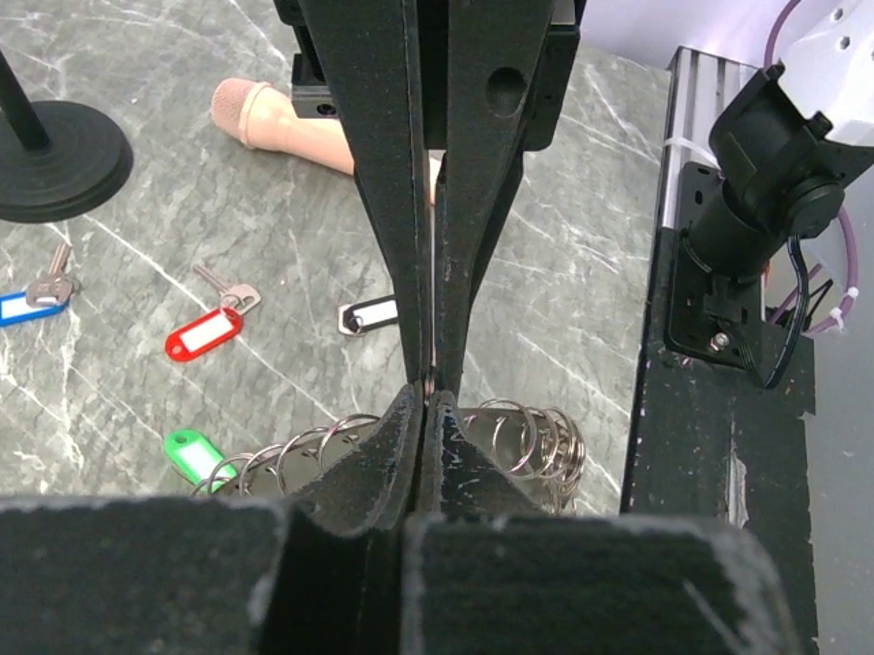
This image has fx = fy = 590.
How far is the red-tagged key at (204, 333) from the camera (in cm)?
35.0
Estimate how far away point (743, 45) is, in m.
0.617
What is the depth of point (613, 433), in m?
0.382
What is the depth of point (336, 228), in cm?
43.5
